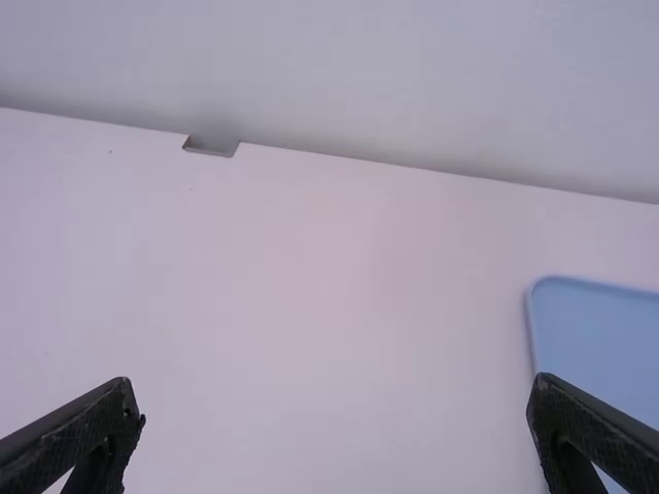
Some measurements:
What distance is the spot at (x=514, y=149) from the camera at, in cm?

It's about 46.9 centimeters away.

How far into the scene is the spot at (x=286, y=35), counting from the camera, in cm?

41.5 centimeters from the camera.

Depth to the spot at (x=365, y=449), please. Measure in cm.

I'd estimate 29.0 centimeters.

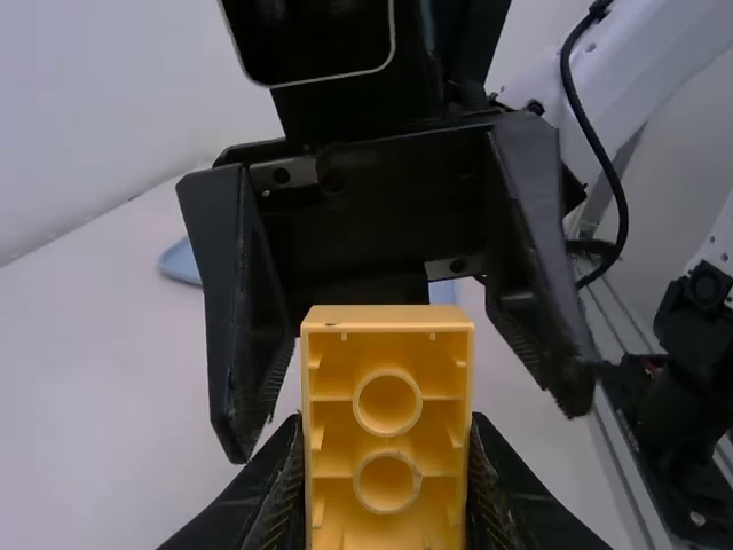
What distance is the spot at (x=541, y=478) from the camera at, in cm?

It's about 39.9 centimeters away.

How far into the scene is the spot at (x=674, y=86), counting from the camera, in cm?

22.2 centimeters from the camera.

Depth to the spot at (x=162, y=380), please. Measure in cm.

I'd estimate 40.2 centimeters.

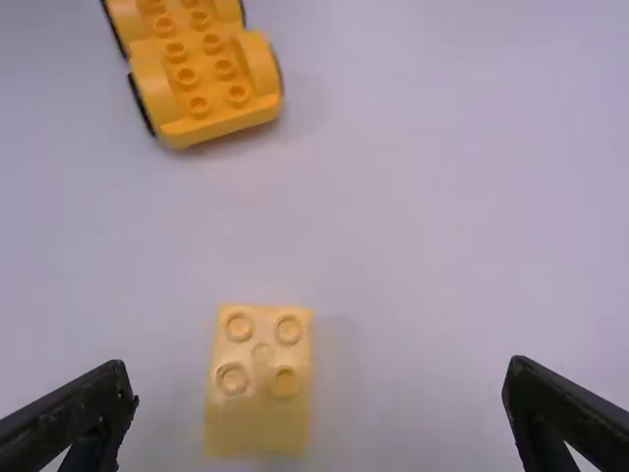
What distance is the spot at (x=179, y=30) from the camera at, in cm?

It's about 17.1 centimeters away.

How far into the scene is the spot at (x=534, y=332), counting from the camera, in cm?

15.4 centimeters from the camera.

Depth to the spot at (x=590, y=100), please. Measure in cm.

I'd estimate 21.0 centimeters.

